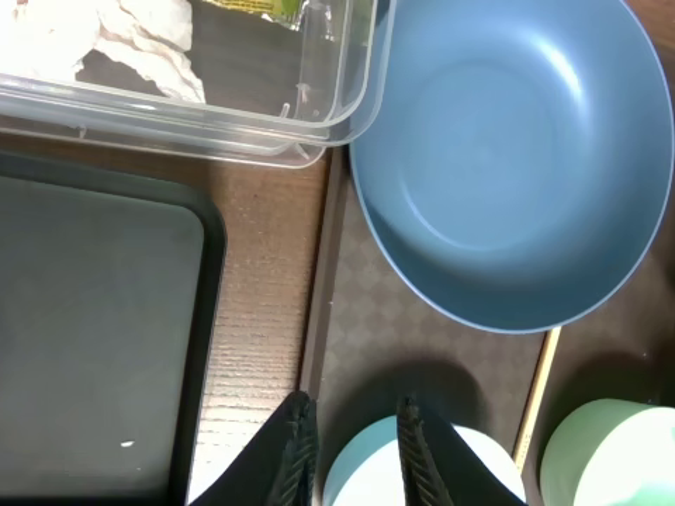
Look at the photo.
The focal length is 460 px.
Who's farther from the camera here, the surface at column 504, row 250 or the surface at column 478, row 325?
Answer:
The surface at column 504, row 250
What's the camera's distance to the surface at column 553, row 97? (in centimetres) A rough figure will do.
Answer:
28 cm
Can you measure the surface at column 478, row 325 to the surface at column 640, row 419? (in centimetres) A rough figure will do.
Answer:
15 cm
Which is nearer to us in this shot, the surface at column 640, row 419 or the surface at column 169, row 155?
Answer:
The surface at column 169, row 155
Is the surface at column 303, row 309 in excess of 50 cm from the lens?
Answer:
No
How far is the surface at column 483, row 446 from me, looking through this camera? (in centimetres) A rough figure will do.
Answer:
25 cm
